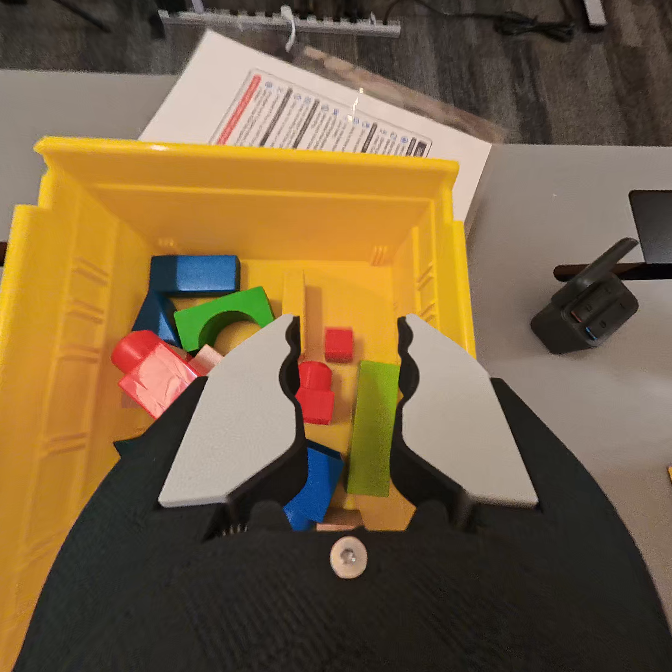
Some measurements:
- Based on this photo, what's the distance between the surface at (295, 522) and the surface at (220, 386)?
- Roughly 5.6 inches in a straight line.
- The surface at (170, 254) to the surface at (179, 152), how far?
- Around 3.9 inches.
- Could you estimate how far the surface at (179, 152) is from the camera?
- The depth is 6.3 inches.
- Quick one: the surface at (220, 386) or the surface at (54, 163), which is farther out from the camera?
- The surface at (54, 163) is further.
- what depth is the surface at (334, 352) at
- I'd estimate 8.9 inches.
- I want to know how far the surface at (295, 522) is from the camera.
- I'd estimate 7.6 inches.
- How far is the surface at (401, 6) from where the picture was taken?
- Roughly 50.1 inches.
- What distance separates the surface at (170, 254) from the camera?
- Maybe 9.5 inches.
